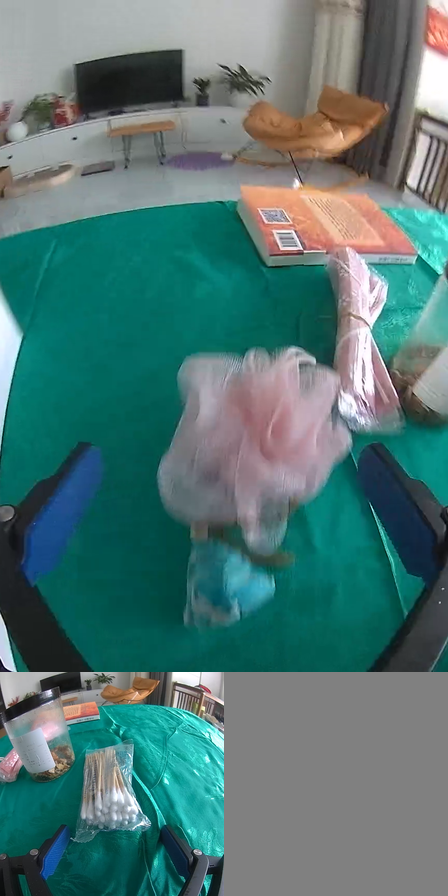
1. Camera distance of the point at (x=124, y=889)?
Around 7 centimeters.
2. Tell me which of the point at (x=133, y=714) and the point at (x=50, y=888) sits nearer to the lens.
The point at (x=50, y=888).
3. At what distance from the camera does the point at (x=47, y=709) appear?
Around 10 centimeters.
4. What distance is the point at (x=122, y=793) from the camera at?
Around 10 centimeters.
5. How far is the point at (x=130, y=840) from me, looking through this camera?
Around 10 centimeters.
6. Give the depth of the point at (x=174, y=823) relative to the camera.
Around 11 centimeters.
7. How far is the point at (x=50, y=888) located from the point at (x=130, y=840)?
Around 9 centimeters.
